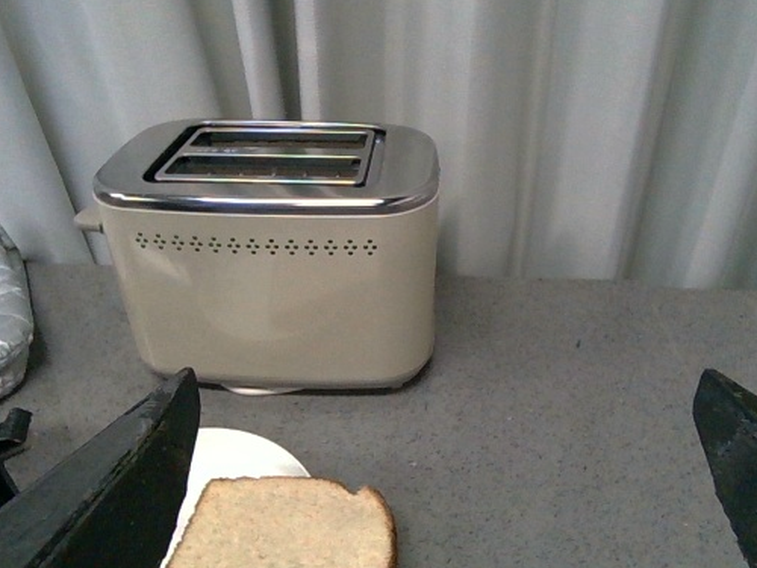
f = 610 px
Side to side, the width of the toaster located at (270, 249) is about 232 mm.
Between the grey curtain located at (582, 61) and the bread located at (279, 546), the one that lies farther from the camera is the grey curtain.
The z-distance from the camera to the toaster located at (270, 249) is 412 mm.
